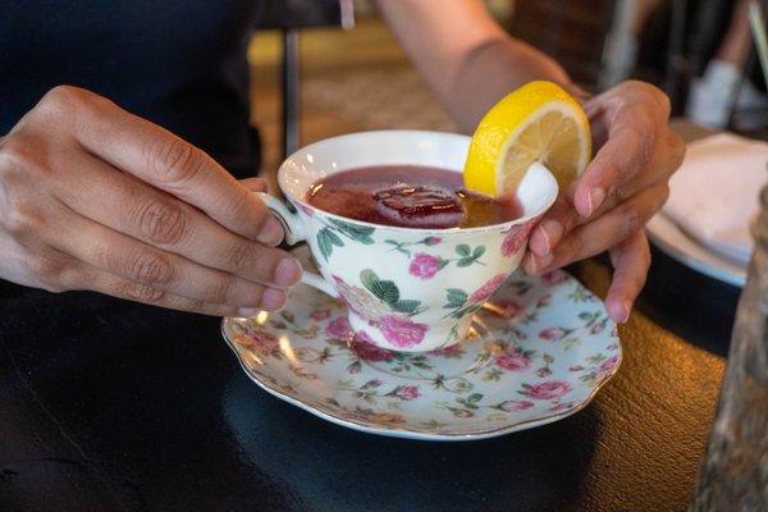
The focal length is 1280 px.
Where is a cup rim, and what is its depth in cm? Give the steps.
Location: (396, 227)
Edge pixels: (278, 168), (542, 214)
Span in pixels = √((542 - 278)² + (214 - 168)²) = 268 px
True span ≈ 8.7 cm
Depth = focal length × true span / span in pixels = 1280 × 8.7 / 268 = 41.6 cm
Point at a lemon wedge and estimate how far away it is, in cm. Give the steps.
Location: (528, 140)
Edge pixels: (465, 173), (583, 110)
Span in pixels = √((583 - 465)² + (173 - 110)²) = 134 px
True span ≈ 4.8 cm
Depth = focal length × true span / span in pixels = 1280 × 4.8 / 134 = 45.9 cm
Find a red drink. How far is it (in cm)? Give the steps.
Location: (410, 199)
Edge pixels: (312, 188), (520, 209)
Span in pixels = √((520 - 312)² + (209 - 188)²) = 209 px
True span ≈ 7.4 cm
Depth = focal length × true span / span in pixels = 1280 × 7.4 / 209 = 45.3 cm
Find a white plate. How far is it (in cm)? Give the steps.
Location: (437, 387)
Edge pixels: (245, 368), (617, 356)
Span in pixels = √((617 - 245)² + (368 - 356)²) = 372 px
True span ≈ 13.0 cm
Depth = focal length × true span / span in pixels = 1280 × 13.0 / 372 = 44.7 cm
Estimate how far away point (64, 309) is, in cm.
47.0
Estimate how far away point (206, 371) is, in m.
0.437
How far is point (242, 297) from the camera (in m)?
0.440
